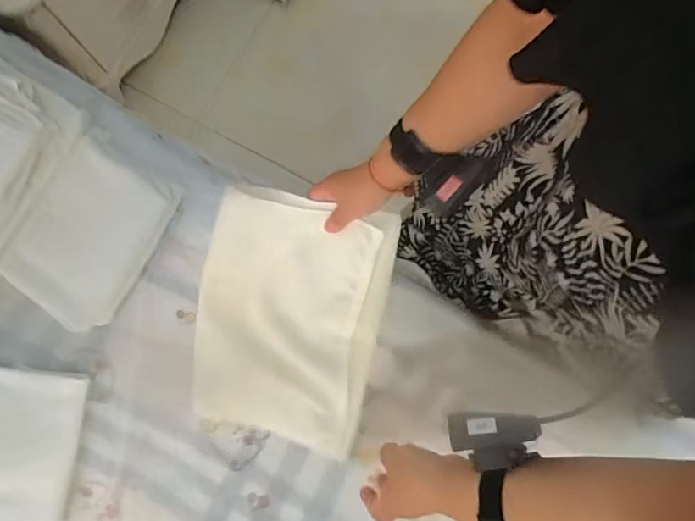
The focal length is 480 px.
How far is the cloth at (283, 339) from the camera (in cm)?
63.0
